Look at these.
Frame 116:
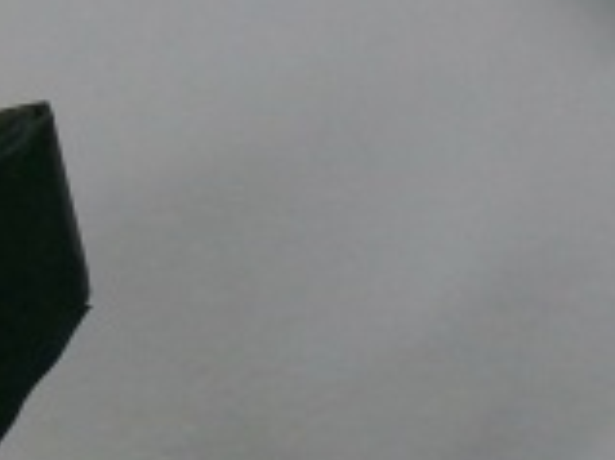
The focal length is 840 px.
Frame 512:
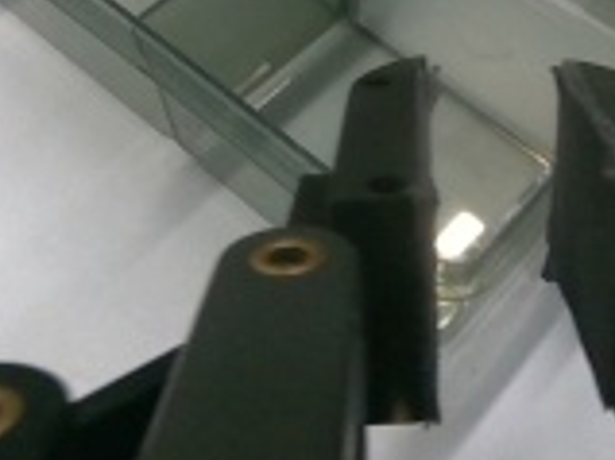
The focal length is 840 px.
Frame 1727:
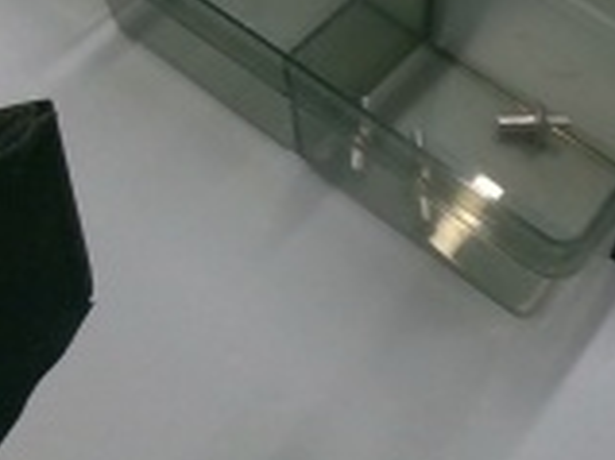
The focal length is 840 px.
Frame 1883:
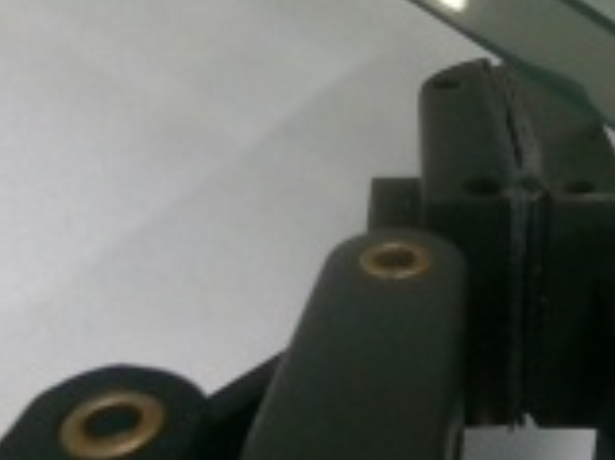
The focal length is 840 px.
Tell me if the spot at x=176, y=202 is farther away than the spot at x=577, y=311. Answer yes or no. yes
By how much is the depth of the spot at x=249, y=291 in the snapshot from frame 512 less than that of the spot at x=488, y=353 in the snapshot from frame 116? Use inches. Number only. 4.4
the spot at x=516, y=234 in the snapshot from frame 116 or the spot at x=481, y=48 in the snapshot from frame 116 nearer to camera spot at x=516, y=234 in the snapshot from frame 116
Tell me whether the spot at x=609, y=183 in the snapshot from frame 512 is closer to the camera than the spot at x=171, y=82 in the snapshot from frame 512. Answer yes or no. yes
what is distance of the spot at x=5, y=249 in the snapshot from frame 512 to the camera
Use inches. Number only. 6.3
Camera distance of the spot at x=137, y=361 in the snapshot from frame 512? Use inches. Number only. 5.9
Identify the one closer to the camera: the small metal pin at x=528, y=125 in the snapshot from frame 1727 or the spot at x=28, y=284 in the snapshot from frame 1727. spot at x=28, y=284 in the snapshot from frame 1727
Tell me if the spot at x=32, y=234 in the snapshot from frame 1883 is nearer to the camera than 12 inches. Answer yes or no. yes
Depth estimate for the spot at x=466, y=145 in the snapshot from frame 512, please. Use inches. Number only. 6.5
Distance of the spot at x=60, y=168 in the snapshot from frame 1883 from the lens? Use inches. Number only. 6.8
